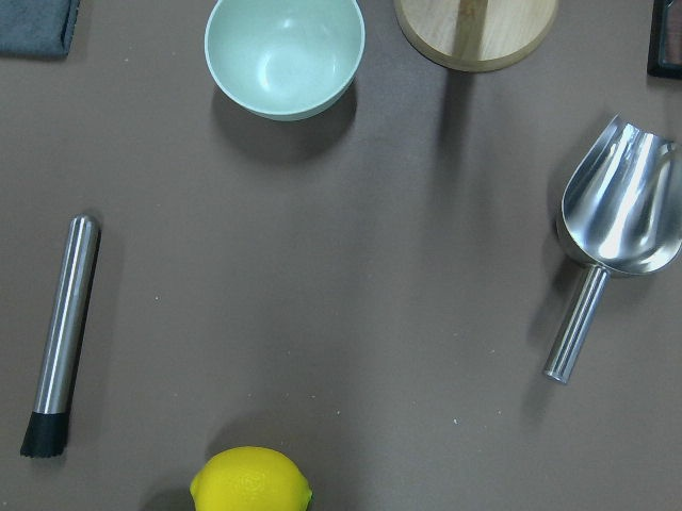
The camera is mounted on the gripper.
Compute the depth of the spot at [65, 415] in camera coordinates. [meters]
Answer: about 0.422 m
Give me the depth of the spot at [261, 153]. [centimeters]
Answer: about 45.4 cm
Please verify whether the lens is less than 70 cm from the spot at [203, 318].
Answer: yep
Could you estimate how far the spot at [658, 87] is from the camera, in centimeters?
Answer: about 43.9 cm
